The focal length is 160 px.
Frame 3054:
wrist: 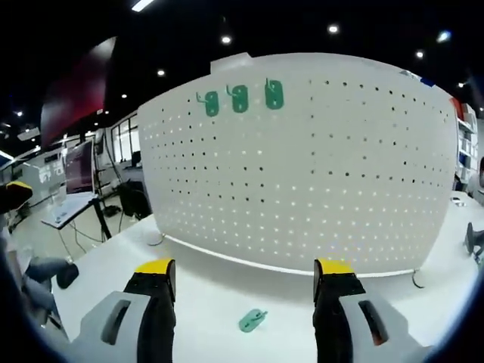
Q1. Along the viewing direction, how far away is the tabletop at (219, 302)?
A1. 22 centimetres.

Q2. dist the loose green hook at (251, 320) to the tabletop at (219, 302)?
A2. 7 centimetres.

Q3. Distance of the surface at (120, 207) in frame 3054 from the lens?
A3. 238 centimetres.

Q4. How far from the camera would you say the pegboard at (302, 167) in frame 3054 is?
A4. 21 centimetres.

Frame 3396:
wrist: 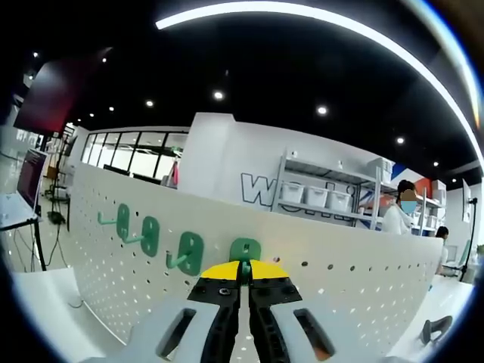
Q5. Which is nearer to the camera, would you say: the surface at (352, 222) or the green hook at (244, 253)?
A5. The green hook at (244, 253).

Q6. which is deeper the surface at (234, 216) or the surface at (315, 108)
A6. The surface at (315, 108).

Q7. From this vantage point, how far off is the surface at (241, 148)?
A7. 270 centimetres.

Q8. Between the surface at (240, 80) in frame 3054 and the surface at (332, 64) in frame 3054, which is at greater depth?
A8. The surface at (240, 80) in frame 3054.

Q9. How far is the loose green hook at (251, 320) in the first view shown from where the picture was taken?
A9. 18 centimetres.

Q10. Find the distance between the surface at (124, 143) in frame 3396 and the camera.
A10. 368 centimetres.

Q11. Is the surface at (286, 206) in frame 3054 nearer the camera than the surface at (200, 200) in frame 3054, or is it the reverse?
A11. The surface at (286, 206) in frame 3054.

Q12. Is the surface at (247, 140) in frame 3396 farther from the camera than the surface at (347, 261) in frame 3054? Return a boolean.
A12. True

